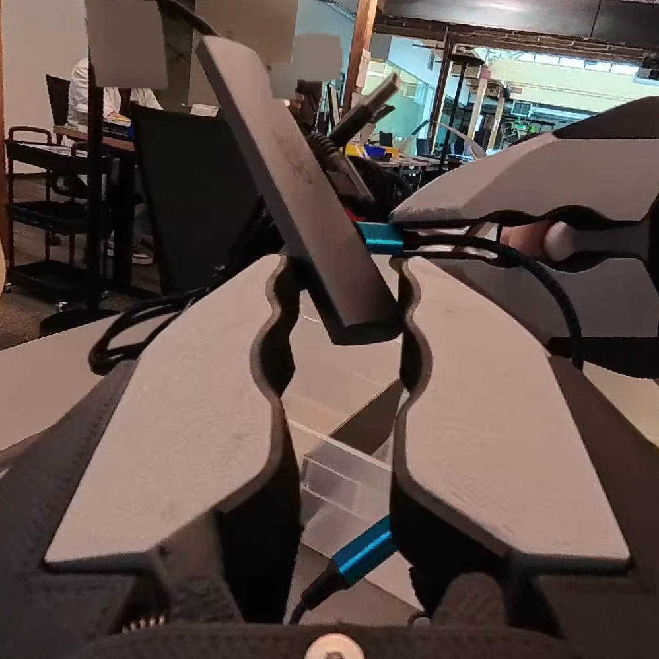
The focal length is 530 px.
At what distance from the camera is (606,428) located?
79 millimetres

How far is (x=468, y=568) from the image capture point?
0.07m

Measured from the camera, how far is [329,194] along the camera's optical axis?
143 millimetres

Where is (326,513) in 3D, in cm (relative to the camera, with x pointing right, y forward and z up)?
(0.0, 38.7, -12.9)

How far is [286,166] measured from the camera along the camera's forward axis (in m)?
0.14

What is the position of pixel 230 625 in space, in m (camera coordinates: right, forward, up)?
(-0.010, 0.056, -0.029)

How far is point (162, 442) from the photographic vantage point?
80 mm

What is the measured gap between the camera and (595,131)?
0.16 metres

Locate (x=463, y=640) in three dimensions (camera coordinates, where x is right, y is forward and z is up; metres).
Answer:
(0.013, 0.054, -0.030)

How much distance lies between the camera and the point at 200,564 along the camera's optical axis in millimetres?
68

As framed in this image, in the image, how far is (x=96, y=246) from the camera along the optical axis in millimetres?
2050

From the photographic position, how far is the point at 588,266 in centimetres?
16.7
